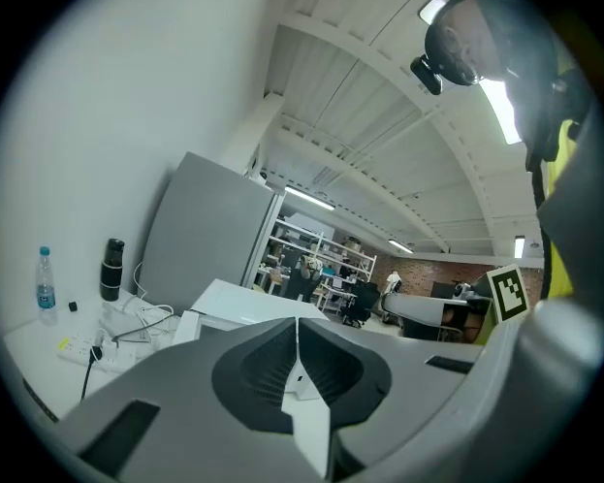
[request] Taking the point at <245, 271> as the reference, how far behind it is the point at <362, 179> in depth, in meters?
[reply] approx. 1.65 m
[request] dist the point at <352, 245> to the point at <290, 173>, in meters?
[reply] approx. 2.60 m
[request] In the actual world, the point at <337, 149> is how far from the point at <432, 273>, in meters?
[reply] approx. 4.71 m
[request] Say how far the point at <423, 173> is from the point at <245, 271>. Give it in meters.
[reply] approx. 2.63 m
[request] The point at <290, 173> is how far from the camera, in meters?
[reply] approx. 3.21 m
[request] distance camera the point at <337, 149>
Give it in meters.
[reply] approx. 2.05 m
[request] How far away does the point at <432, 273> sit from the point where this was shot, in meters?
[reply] approx. 3.73 m
